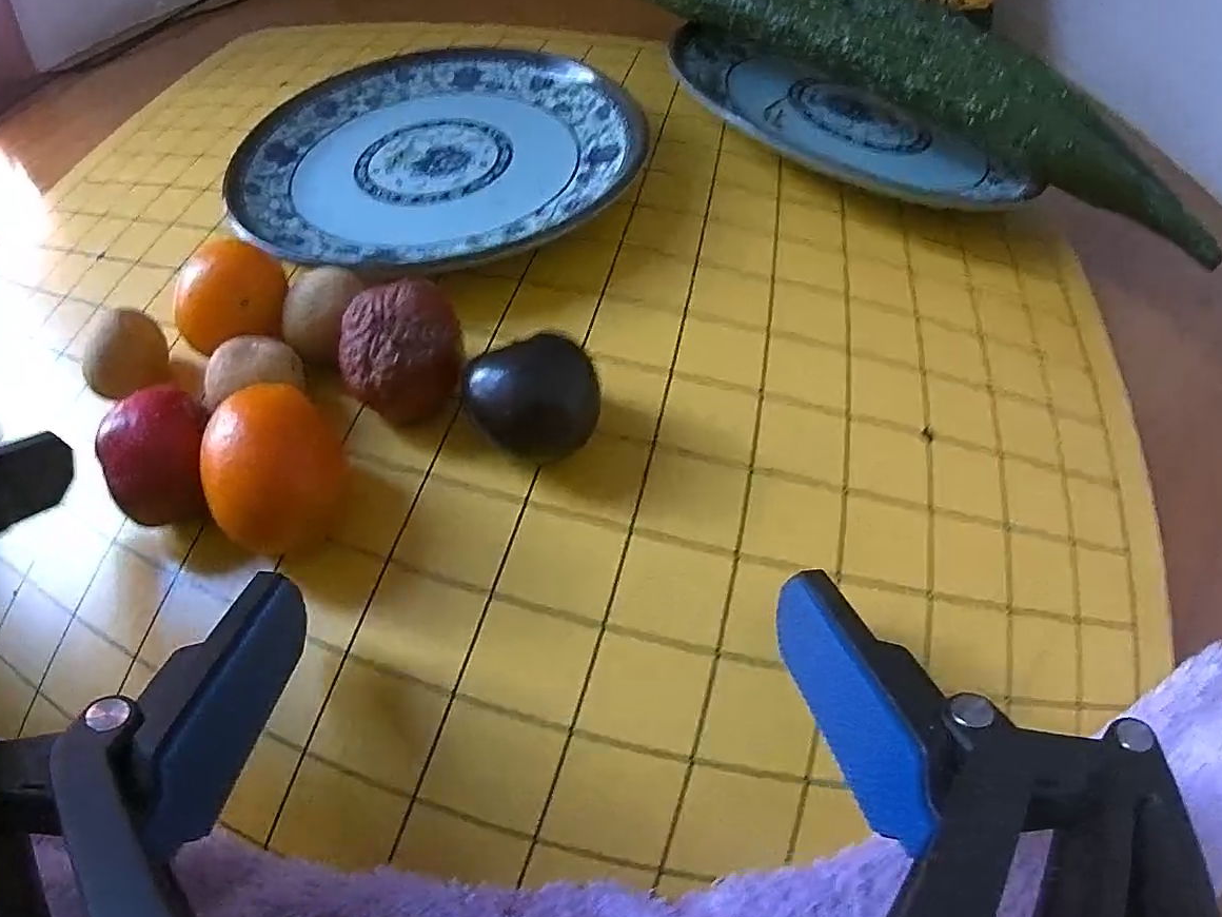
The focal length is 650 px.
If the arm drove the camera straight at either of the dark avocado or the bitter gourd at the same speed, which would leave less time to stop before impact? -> the dark avocado
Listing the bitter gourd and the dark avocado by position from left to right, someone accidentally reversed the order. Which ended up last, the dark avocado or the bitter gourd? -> the dark avocado
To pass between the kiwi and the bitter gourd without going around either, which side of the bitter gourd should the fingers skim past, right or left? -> left
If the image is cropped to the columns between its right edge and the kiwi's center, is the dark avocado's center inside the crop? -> yes
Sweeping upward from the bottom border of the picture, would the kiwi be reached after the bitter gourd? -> no
